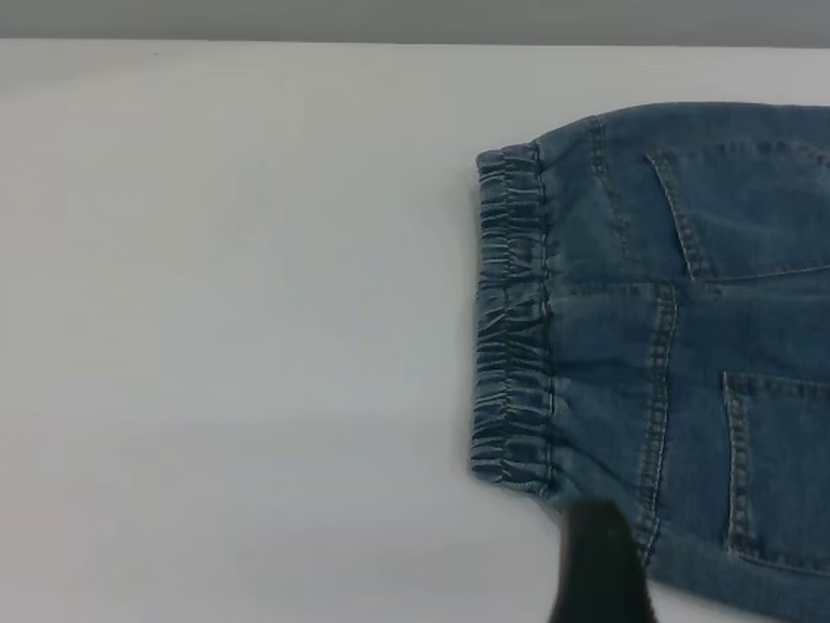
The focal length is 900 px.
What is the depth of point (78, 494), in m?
0.469
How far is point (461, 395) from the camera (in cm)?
51.3
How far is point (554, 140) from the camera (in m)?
0.607
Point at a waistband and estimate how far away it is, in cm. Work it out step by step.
Location: (511, 317)
Endpoints: (476, 318), (547, 319)
Size in the image = √((547 - 476)² + (319 - 318)²) = 71 px
Physical size ≈ 4.1 cm
Depth = focal length × physical size / size in the image = 900 × 4.1 / 71 = 52.0 cm
